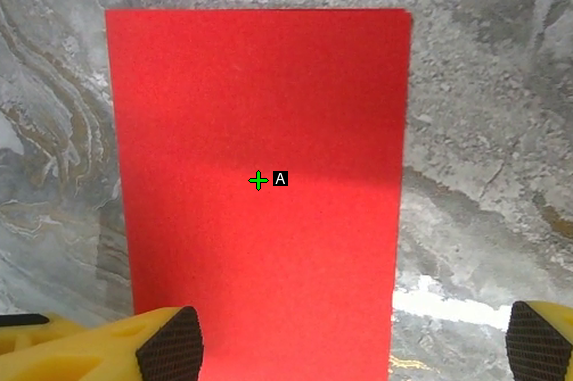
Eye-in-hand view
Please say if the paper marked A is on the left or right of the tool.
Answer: Left
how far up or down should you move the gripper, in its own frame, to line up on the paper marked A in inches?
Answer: 0.3 inches up
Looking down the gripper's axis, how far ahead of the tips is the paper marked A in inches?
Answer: 1.9 inches
